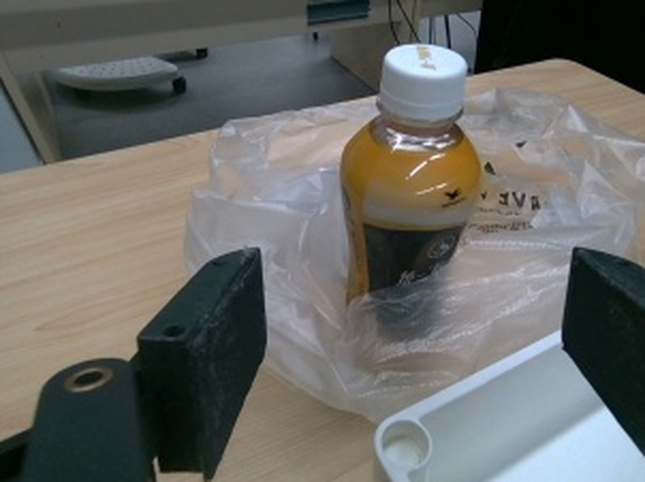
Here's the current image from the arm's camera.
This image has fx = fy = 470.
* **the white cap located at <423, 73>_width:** 0.03 metres
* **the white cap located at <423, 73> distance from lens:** 0.15 metres
